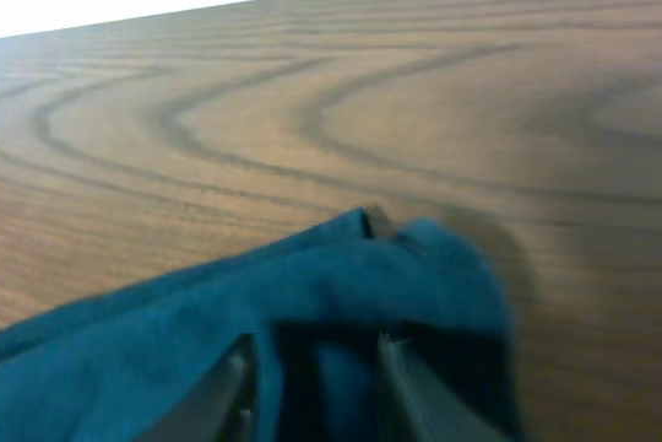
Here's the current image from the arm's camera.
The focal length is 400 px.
Q: If I wanted my jaws lined up with the navy garment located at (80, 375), how far would I slide sideways?
A: 89 mm left
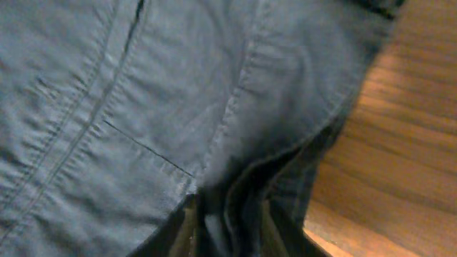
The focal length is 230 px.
Q: If I wanted my jaws lined up with the navy garment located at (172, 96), how far would I slide sideways?
A: 32 mm left
